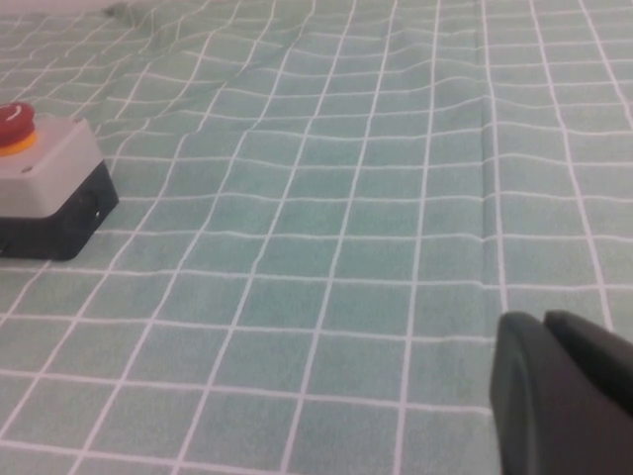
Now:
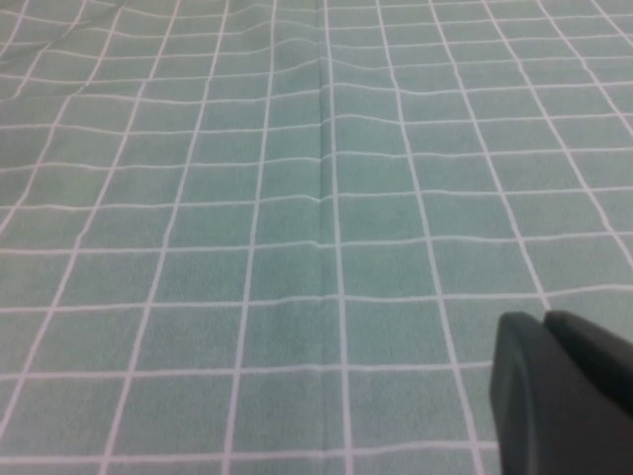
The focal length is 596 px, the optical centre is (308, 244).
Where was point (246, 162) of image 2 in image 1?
[407, 199]
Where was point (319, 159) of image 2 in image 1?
[482, 198]
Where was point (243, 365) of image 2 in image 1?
[408, 400]
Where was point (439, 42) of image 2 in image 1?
[608, 80]
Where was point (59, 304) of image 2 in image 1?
[238, 324]
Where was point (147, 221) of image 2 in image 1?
[315, 251]
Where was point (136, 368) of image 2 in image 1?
[307, 391]
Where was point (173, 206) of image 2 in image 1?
[338, 238]
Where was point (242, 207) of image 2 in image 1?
[404, 243]
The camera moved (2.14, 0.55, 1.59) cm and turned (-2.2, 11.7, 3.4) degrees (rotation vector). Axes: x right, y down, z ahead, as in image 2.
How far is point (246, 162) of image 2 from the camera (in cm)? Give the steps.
In image 1: (407, 199)
Lens distortion: small
Corrected for the turn = (407, 199) rotated by (2.2, -11.7, -3.4) degrees = (281, 174)
Shift in x = 281 - 246 = 35 px
Pixels from centre = 281 - 308 = -27 px
Depth = (focal length × move right - pixels from centre × move ahead) / shift = (596 × 2.14 - (-27) × 1.59) / 35 = (1275.44 - (-42.93)) / 35 = 1318.37 / 35 = 37.7 cm
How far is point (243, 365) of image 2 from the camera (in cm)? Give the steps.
In image 1: (408, 400)
Lens distortion: small
Corrected for the turn = (408, 400) rotated by (2.2, -11.7, -3.4) degrees = (293, 371)
Shift in x = 293 - 243 = 50 px
Pixels from centre = 293 - 308 = -15 px
Depth = (focal length × move right - pixels from centre × move ahead) / shift = (596 × 2.14 - (-15) × 1.59) / 50 = (1275.44 - (-23.85)) / 50 = 1299.29 / 50 = 26.0 cm
